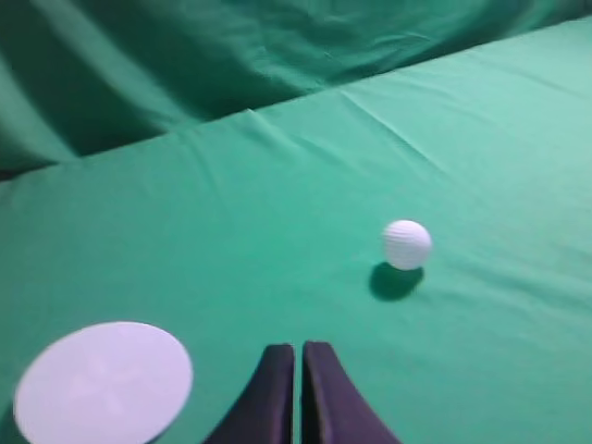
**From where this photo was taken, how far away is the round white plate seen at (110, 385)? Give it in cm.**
38 centimeters

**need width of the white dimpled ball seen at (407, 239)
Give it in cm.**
4 centimeters

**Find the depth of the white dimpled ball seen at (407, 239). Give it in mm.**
419 millimeters

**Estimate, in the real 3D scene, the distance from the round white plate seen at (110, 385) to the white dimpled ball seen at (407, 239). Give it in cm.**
25 centimeters

